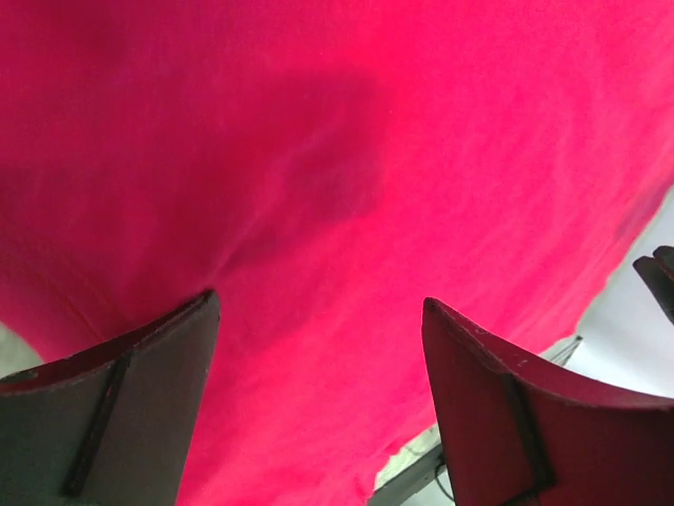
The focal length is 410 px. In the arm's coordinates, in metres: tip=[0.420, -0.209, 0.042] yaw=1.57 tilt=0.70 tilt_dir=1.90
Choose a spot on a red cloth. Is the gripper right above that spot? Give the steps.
Red cloth: at (333, 163)
Spot straight below the gripper: (285, 272)
Offset right in the image ≈ 0.023 m
Offset up in the image ≈ 0.040 m
Image right, in the arm's axes = (cos(yaw), sin(yaw)) = (cos(1.57), sin(1.57)) = (0.001, 1.000)
Image up, in the arm's axes = (-sin(yaw), cos(yaw)) = (-1.000, 0.001)
Move = offset right × image right + offset up × image up = 0.023 × (0.001, 1.000) + 0.040 × (-1.000, 0.001) = (-0.040, 0.023) m
Goal = tip + move = (0.420, -0.209) + (-0.040, 0.023) = (0.380, -0.186) m
Distance to move = √((-0.040)² + 0.023²) = 0.046 m
Lined up (within 0.02 m)? 0.046 ≥ 0.02, so no
